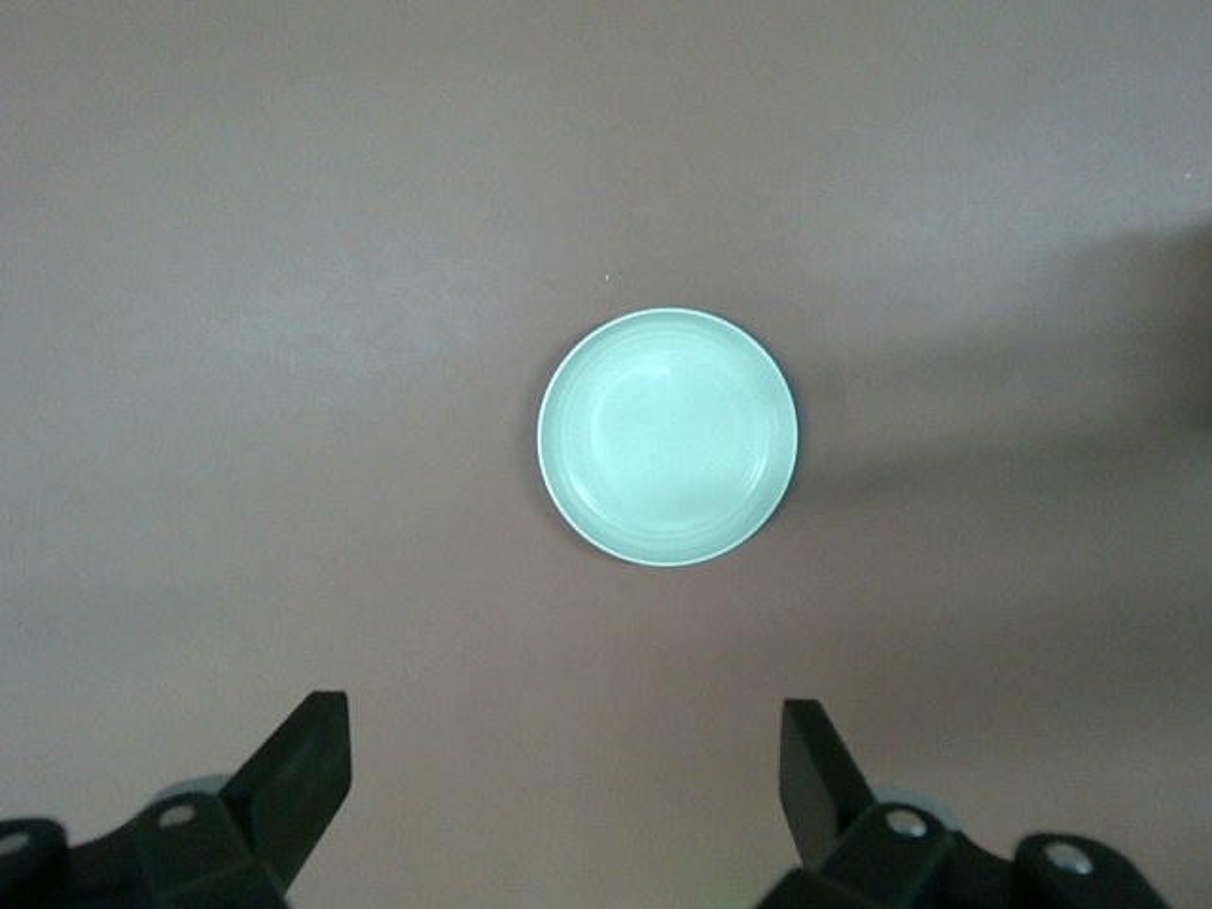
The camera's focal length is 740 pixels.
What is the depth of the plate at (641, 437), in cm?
52.8
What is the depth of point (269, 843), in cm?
11.2
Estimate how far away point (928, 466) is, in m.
0.538
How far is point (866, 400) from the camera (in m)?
0.532
